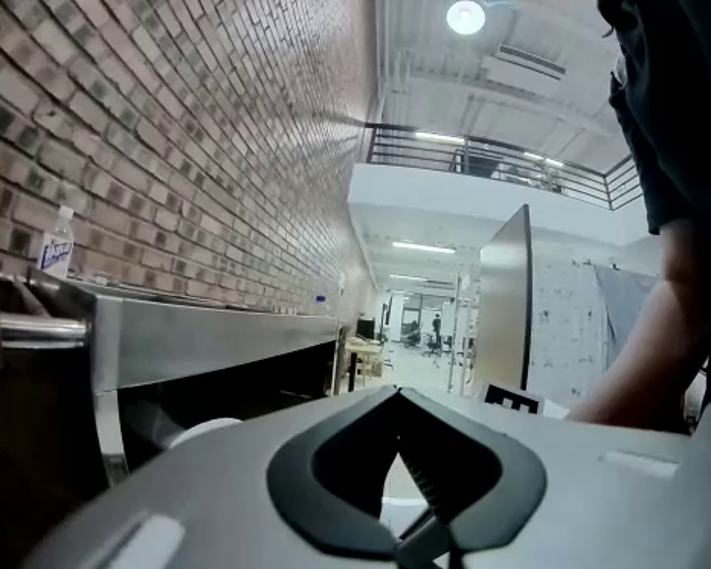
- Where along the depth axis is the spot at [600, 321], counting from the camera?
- It's about 4.9 feet away.
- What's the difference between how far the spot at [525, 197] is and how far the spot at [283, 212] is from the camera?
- About 3.6 feet.
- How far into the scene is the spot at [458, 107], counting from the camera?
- It's roughly 12.3 feet from the lens.
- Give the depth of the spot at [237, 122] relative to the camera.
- Roughly 2.6 feet from the viewpoint.
